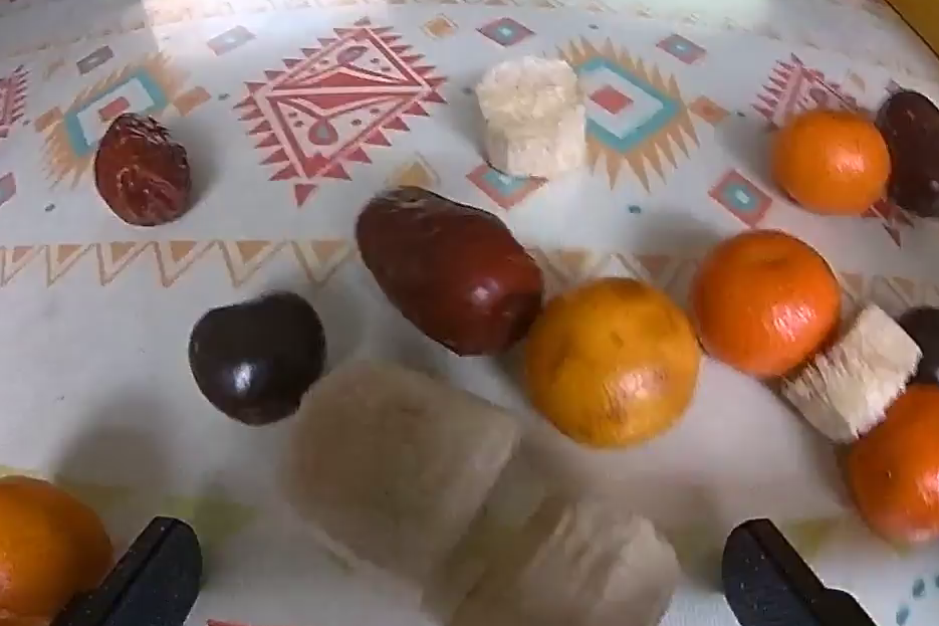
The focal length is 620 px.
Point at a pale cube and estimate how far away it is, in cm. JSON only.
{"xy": [854, 371], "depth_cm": 10.6}
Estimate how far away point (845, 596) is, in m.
0.075
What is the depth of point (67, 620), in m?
0.070
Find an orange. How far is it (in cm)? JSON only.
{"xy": [20, 557], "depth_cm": 8.3}
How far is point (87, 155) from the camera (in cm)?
18.6
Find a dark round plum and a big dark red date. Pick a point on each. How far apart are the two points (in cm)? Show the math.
Dark round plum: at (258, 356), depth: about 11.4 cm
Big dark red date: at (447, 270), depth: about 12.2 cm
Offset across the image: about 4.0 cm
Depth offset = 12.2 - 11.4 = 0.8 cm
Total distance = sqrt(offset across the image^2 + depth offset^2) = sqrt(4.0^2 + 0.8^2) = 4.1 cm
